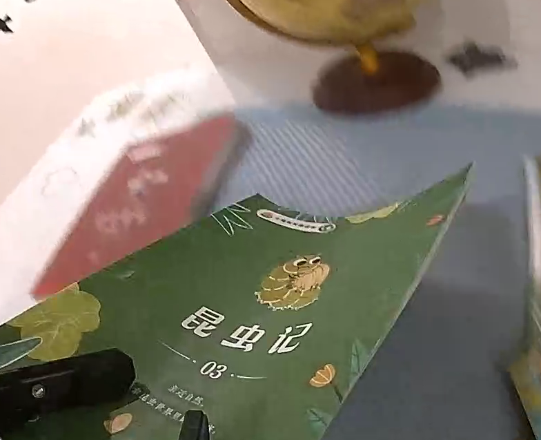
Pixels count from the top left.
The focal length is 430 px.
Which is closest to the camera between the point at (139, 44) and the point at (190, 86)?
point at (190, 86)
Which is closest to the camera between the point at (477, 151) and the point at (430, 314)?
point at (430, 314)
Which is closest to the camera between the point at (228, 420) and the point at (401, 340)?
point at (228, 420)
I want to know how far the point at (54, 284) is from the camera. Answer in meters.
0.368
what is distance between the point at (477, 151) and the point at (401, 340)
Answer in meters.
0.173
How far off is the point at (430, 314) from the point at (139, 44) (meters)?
2.019
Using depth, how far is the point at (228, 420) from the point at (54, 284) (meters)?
0.316
